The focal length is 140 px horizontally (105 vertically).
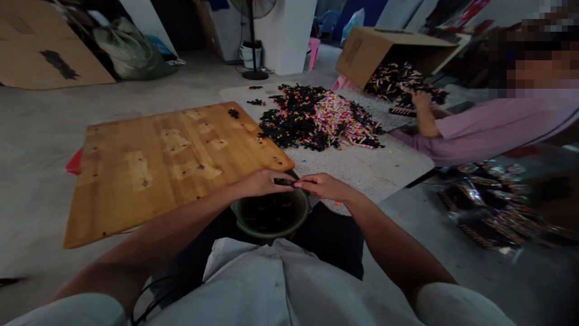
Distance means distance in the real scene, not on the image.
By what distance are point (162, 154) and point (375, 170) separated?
0.867 m

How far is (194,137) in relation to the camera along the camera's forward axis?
0.629m

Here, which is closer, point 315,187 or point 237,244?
point 315,187

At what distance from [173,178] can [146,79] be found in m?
2.337

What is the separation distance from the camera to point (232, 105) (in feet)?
2.776

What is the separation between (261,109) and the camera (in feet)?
2.732

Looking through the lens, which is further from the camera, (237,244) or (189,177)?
(189,177)

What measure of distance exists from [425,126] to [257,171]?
89.1cm

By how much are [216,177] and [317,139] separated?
0.475 m

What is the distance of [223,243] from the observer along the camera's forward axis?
40.5 centimetres

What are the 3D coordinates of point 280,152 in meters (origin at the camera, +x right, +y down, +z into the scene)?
(-0.010, -0.073, 0.605)

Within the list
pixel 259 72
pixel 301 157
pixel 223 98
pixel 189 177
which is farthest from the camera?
pixel 259 72

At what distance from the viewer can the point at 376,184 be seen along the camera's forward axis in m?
0.557

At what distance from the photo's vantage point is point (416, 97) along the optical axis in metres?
0.774

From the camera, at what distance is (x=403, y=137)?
0.871 meters

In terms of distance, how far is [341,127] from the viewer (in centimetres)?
69.2

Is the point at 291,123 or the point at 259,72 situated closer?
the point at 291,123

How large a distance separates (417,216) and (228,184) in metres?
1.480

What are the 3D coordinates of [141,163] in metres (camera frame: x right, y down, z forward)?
(-0.525, -0.009, 0.531)

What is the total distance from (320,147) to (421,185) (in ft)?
4.093

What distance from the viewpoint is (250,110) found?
81.4 centimetres

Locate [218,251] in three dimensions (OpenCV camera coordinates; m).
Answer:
(-0.171, 0.306, 0.381)

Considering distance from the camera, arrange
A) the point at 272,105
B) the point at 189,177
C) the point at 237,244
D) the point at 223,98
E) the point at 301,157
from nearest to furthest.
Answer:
the point at 237,244 → the point at 189,177 → the point at 301,157 → the point at 272,105 → the point at 223,98
